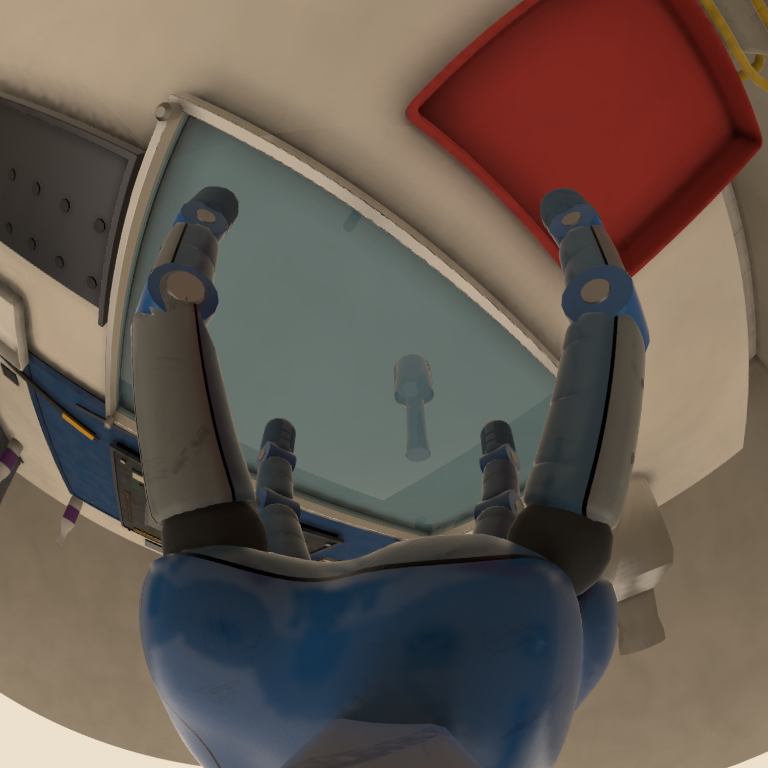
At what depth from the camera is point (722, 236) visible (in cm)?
25.1

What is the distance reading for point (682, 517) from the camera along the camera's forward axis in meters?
1.405

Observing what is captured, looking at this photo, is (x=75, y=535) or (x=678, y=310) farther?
(x=75, y=535)

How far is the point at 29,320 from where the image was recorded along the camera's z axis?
35.3 cm

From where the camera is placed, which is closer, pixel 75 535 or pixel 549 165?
pixel 549 165

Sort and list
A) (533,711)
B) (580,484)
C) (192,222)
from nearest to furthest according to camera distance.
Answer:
(533,711), (580,484), (192,222)

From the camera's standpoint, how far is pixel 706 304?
0.329 m

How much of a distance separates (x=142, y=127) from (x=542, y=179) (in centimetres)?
42.1

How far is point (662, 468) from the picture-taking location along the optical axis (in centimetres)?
66.4

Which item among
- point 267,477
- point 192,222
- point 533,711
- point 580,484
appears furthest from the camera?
point 267,477

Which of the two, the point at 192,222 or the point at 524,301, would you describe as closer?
the point at 192,222

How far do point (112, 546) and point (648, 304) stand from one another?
3.514m

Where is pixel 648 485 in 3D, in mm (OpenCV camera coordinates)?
(720, 276, 663)

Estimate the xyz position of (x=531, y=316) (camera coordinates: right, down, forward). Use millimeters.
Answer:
(182, -83, 374)

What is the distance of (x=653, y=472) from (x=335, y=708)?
101.9cm

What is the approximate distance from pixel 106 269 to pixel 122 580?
9.990 ft

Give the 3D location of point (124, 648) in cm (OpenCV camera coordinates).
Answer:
(-211.8, 215.9, 144.2)

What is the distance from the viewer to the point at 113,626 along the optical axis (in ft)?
4.931

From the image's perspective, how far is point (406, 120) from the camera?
230 mm

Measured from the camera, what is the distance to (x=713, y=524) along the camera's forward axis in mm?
1185

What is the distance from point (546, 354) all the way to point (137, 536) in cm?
182.7

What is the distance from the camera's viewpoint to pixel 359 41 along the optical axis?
0.174 meters

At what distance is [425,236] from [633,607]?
910 millimetres
